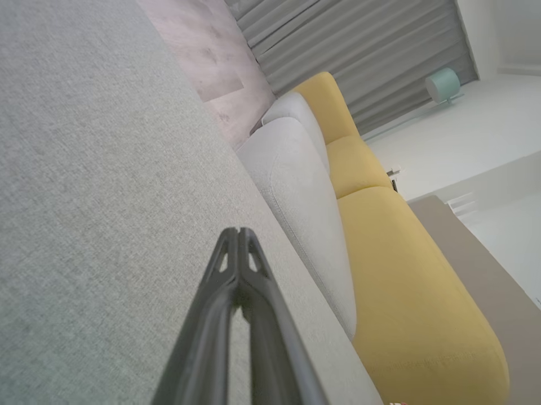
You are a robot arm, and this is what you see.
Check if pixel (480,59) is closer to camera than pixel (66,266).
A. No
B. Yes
A.

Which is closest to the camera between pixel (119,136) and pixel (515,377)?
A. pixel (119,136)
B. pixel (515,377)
A.

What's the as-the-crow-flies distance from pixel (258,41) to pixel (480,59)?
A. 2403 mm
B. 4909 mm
A.

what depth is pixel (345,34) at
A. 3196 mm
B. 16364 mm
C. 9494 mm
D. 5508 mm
A.

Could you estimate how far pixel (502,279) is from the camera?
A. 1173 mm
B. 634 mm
A.

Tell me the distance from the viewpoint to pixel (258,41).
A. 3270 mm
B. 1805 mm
A.

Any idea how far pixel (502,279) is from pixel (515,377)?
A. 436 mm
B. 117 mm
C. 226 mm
A.

